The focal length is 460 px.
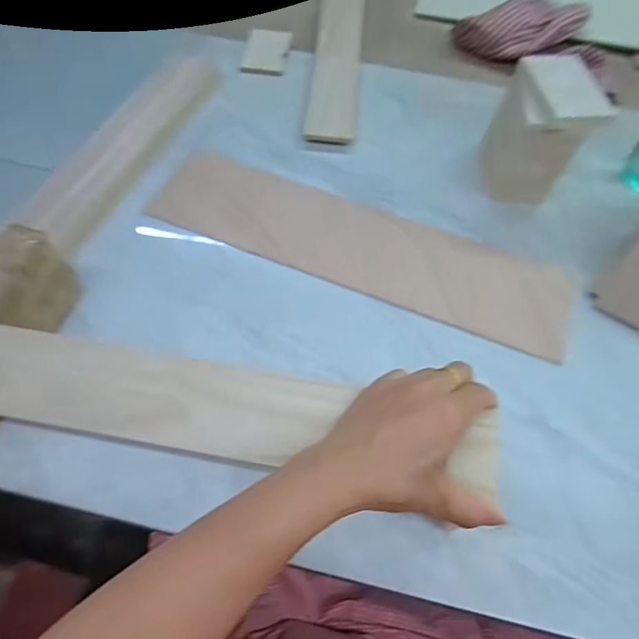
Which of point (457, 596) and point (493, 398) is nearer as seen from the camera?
point (493, 398)

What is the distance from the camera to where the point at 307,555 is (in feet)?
1.36

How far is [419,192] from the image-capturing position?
0.68 metres

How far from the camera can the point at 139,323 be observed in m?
0.52

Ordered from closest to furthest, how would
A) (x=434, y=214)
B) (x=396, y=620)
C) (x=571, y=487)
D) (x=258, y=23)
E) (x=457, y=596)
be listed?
(x=457, y=596), (x=571, y=487), (x=396, y=620), (x=434, y=214), (x=258, y=23)

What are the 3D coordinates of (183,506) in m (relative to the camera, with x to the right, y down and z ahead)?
(-0.128, 0.176, 0.430)

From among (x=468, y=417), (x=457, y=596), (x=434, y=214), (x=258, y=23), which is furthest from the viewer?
(x=258, y=23)

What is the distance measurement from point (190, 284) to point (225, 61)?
47.2cm

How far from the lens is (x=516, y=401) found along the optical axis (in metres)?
0.50

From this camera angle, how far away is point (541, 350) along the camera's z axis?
53.1 cm

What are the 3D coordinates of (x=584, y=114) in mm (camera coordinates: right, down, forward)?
(313, -242, 538)

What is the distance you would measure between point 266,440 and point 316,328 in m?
0.20

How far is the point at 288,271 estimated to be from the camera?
579 mm

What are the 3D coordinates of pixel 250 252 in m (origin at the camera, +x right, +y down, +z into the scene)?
(-0.090, -0.087, 0.596)

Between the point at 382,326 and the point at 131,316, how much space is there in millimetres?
290

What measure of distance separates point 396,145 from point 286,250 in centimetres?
26.7

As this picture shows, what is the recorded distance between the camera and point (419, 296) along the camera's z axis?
56.7cm

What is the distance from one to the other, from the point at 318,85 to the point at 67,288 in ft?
1.68

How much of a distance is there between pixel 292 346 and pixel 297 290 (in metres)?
0.08

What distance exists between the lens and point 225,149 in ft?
2.27

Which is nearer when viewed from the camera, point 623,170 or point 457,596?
point 457,596

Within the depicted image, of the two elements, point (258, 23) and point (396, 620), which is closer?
point (396, 620)

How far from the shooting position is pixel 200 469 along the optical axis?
1.436 ft
